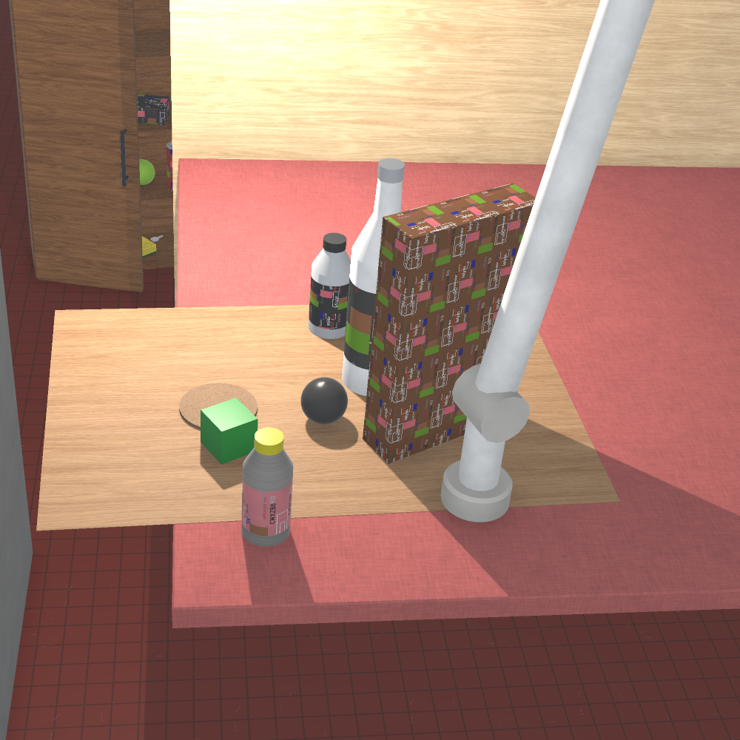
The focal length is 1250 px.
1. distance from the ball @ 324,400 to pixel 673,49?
About 0.99 meters.
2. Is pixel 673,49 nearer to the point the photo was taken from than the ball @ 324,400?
No.
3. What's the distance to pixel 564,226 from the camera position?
About 1.21 meters.
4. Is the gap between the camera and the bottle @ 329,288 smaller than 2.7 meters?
Yes.
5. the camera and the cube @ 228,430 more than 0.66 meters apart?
Yes.
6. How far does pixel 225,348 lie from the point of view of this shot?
About 1.63 meters.
